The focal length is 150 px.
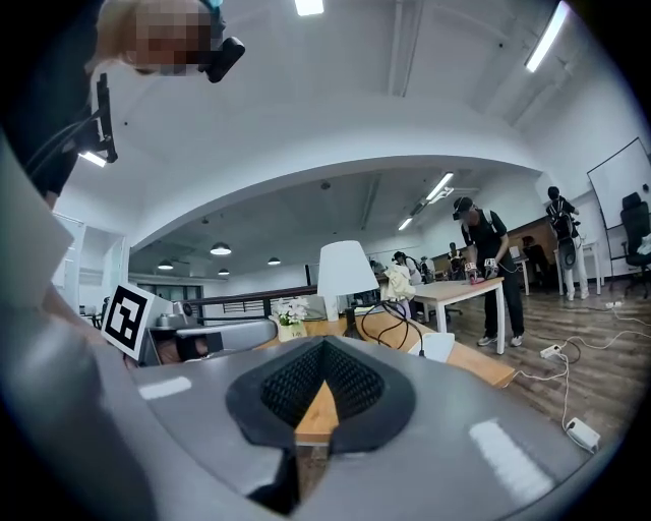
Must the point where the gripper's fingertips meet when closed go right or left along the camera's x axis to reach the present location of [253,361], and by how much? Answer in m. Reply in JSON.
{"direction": "left", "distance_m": 0.030}

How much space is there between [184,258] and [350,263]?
6359 millimetres

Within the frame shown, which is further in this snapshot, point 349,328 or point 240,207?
point 240,207

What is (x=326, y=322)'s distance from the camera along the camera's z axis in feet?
2.885

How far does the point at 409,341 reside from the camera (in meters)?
0.432

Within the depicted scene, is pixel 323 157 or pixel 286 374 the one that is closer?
pixel 286 374

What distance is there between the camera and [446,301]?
964mm

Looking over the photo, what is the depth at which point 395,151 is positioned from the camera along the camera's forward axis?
1.282m

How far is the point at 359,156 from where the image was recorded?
1317 millimetres

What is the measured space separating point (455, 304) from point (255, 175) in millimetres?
4273

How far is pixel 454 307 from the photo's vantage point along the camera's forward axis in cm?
256.7

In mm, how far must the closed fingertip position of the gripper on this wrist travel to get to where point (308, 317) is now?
915

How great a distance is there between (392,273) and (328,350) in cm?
116.7

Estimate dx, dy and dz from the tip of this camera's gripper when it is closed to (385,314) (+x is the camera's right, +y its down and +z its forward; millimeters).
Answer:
(343, 261, 717)

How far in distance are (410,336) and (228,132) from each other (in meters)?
2.855

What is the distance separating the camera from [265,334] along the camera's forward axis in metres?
0.143

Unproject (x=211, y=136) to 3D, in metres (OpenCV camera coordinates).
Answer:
(-1.684, -1.806, 1.565)

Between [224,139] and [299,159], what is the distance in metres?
1.308

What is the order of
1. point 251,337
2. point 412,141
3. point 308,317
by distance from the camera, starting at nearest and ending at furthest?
point 251,337, point 308,317, point 412,141

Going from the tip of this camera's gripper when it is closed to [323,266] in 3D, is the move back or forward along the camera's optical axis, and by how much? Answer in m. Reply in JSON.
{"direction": "forward", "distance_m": 0.374}

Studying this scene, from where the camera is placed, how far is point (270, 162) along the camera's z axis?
1425mm

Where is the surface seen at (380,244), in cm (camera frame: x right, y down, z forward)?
(196.7, -55.8, 534.7)

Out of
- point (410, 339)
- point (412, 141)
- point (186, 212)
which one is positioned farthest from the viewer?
point (186, 212)

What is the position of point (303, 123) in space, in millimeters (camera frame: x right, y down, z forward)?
(-268, -1618, 1458)

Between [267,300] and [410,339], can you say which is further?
[267,300]

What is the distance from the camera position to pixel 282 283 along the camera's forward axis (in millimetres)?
5283

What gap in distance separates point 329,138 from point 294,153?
40.1 cm
